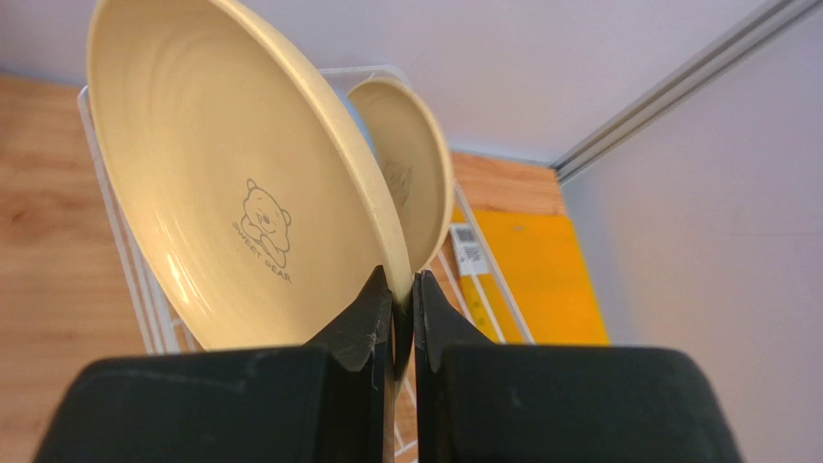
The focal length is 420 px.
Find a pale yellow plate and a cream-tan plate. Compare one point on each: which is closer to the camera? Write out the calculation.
Pale yellow plate: at (242, 183), depth: about 18.5 cm
Cream-tan plate: at (413, 164), depth: about 40.2 cm
Comparison: 18.5 < 40.2
Answer: pale yellow plate
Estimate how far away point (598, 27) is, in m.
0.465
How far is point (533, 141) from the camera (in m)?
0.659
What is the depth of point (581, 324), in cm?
59.2
